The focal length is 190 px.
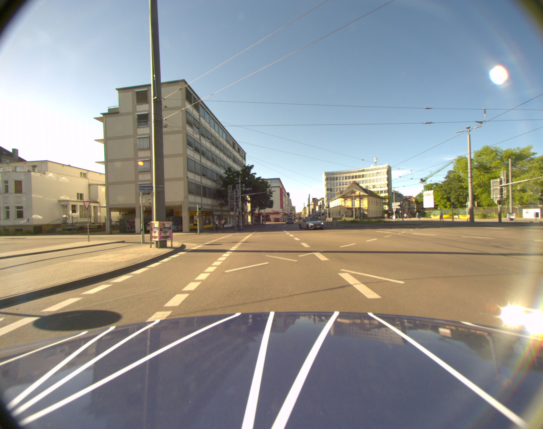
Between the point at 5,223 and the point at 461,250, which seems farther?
the point at 5,223

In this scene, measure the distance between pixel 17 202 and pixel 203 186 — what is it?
26775 millimetres

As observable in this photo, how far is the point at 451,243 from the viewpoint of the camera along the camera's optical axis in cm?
1032

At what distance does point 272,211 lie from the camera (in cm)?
6962

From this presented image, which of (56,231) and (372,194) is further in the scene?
(372,194)

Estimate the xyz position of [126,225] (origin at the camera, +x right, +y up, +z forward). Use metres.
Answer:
(-21.21, -1.32, 27.58)

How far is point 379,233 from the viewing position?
55.3ft

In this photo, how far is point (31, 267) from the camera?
6.85 metres

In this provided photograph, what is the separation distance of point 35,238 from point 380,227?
43.0 m

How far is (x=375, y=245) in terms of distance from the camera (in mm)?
10397

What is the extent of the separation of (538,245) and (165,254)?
1703 centimetres

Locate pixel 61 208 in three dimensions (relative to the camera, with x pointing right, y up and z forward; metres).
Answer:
(-34.61, 1.32, 31.26)

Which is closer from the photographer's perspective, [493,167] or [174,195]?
[174,195]

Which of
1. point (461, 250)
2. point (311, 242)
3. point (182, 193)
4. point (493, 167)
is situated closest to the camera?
point (461, 250)

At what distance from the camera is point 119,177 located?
84.3ft

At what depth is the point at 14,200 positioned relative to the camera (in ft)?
90.4

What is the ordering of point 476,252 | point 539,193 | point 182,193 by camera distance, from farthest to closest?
point 539,193 → point 182,193 → point 476,252

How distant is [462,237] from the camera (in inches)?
494

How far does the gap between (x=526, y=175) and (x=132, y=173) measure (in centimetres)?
8628

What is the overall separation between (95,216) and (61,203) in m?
5.42

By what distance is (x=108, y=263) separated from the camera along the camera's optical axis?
6.59m

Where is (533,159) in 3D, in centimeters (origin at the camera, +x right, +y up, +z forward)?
(6851, 1492, 5013)

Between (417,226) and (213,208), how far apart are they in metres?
28.5
